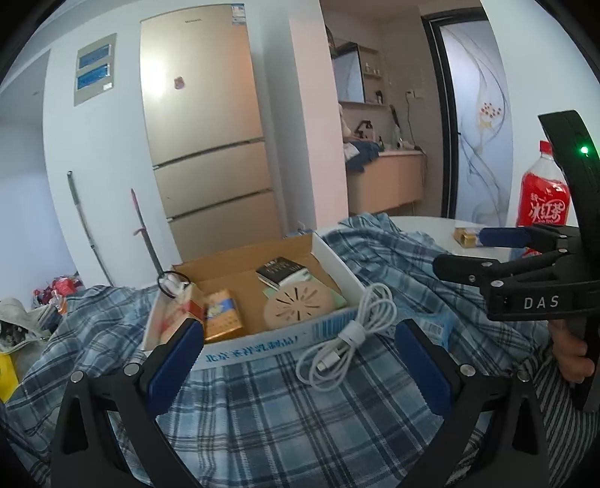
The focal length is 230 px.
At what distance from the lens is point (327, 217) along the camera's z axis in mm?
1383

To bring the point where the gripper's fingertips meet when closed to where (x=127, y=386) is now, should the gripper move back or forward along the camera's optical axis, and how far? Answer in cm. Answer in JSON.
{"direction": "back", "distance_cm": 8.1}

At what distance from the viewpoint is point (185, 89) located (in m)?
0.718

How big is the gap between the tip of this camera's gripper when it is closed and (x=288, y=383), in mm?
102

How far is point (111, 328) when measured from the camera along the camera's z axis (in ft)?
0.802

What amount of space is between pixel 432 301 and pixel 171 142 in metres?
1.045

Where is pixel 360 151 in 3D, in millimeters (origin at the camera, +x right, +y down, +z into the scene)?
(370, -623, 1281)

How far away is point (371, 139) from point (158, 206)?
1736mm

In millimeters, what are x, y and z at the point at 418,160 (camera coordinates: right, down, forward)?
(927, -722, 1527)

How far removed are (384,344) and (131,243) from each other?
164.2cm

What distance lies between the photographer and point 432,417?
0.417 ft

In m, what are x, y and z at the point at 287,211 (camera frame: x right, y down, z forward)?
(-0.091, -0.313, 1.698)

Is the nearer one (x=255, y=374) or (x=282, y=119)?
(x=255, y=374)

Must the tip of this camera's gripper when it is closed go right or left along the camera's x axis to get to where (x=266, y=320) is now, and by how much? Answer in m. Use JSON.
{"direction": "left", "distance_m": 0.036}

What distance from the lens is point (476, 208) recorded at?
58.23 inches

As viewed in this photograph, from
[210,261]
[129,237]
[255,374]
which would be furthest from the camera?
[129,237]

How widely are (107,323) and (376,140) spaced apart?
7.067ft

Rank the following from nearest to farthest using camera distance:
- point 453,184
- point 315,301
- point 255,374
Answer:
point 255,374 → point 315,301 → point 453,184

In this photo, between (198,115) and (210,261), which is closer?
(210,261)

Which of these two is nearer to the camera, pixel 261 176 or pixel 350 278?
pixel 350 278

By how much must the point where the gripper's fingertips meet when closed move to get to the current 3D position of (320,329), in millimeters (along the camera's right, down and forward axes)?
(20, 39, 86)

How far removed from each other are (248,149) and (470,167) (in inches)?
66.61

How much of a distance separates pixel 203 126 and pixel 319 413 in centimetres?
105.3

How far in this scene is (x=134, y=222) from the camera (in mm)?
1238

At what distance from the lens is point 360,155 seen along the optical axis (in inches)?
50.47

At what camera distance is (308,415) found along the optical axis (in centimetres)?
15.5

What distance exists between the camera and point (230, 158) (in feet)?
3.083
